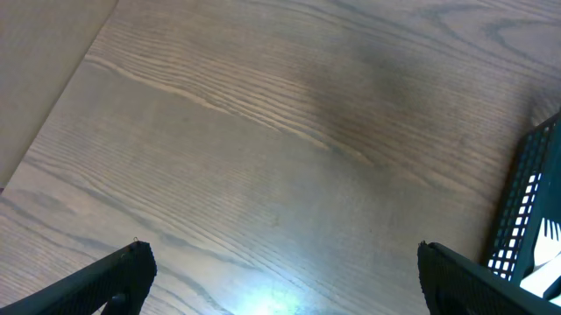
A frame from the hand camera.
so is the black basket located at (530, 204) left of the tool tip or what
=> No.
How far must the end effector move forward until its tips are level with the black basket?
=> 16.4 cm.
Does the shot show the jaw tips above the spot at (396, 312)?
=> Yes.
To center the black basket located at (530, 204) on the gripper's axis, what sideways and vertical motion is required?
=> Right 25.0 cm and down 9.4 cm.
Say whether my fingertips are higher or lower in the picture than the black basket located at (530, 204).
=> Lower.
